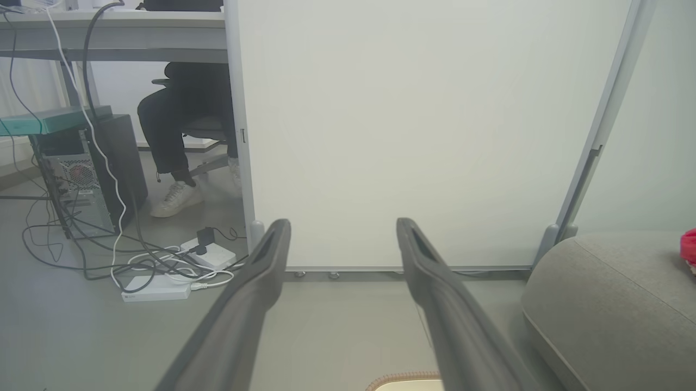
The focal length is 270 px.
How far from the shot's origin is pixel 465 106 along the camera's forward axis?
0.694m

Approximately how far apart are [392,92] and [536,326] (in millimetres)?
671

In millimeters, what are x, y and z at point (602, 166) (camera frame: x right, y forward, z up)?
(796, 797, 131)

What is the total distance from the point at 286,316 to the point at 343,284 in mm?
221

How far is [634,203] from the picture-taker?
85.9 cm

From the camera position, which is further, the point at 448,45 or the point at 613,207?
the point at 613,207

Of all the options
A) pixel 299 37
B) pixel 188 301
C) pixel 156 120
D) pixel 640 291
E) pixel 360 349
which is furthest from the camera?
pixel 156 120

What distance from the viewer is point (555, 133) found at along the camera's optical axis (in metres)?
0.742

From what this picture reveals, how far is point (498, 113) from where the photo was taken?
70.7cm

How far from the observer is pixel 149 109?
1157 mm

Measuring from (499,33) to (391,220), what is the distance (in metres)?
0.557

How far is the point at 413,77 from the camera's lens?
0.655m

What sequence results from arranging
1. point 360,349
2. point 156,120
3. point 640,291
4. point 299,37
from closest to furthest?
point 640,291 → point 299,37 → point 360,349 → point 156,120

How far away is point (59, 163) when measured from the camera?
0.951 metres

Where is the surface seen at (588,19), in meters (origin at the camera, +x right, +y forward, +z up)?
(0.600, 0.619, 0.473)

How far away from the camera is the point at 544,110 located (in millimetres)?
712

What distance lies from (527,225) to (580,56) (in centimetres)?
50.0

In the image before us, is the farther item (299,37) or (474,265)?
(474,265)

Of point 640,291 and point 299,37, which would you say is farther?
point 299,37

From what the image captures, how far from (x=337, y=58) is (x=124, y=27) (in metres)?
0.568

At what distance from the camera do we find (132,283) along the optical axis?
32.70 inches

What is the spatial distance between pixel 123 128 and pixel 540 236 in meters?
1.852

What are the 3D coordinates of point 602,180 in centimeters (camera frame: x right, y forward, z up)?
(81.2, 81.6, 9.0)
